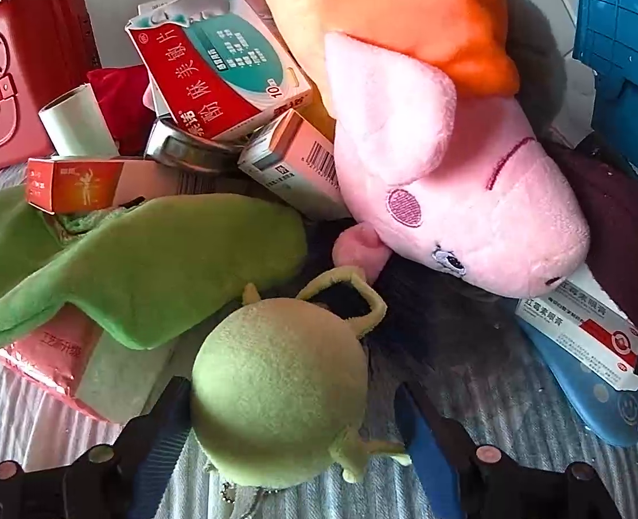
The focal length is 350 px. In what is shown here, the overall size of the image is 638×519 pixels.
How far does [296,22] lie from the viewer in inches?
3.97

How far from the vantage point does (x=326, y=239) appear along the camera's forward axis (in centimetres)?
20.1

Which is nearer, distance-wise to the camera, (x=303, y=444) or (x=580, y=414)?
(x=303, y=444)

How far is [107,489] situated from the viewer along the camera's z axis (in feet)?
0.18

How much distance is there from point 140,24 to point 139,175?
0.333 ft

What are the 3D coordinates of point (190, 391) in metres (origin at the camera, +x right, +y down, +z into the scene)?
(-0.040, 0.041, 0.100)

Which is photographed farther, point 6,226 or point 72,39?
point 72,39

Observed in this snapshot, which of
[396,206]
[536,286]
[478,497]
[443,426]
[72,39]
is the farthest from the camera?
[72,39]

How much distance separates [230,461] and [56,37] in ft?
1.43

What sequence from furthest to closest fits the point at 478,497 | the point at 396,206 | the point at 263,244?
the point at 263,244
the point at 396,206
the point at 478,497

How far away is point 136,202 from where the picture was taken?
0.14 m

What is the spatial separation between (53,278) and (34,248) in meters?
0.06

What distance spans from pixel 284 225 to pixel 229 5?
13.6cm

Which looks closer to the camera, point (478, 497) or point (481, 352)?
point (478, 497)

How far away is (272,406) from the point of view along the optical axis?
90mm

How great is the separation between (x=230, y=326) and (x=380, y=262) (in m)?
0.08

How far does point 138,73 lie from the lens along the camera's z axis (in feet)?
0.83

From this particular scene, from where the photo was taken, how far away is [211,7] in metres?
0.16

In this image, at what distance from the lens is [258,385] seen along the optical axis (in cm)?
9.2

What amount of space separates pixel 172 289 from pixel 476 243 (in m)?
0.11

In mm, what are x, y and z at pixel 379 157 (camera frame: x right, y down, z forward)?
(18, -30, 97)

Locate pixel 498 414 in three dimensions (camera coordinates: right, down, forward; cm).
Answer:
(8.1, 6.6, 13.0)

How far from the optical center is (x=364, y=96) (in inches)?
3.56
